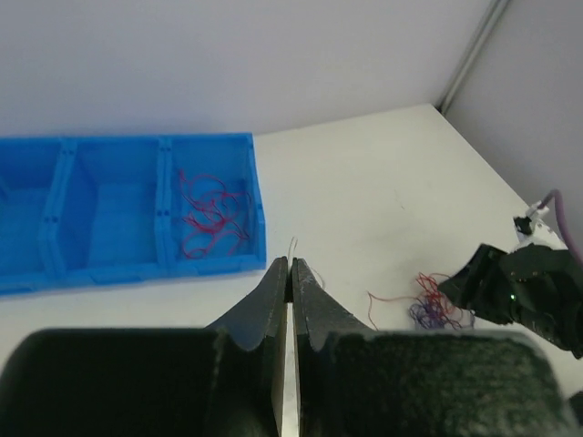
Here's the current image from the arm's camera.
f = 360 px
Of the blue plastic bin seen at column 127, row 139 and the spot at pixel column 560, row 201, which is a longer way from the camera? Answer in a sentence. The farther one is the spot at pixel column 560, row 201.
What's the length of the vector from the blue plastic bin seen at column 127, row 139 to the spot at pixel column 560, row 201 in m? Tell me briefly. ~0.862 m
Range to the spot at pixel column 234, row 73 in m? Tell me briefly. 0.664 m or so.
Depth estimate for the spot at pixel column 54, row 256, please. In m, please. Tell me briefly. About 0.493 m from the camera.
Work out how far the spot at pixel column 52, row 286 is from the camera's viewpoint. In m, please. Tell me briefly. About 0.524 m from the camera.
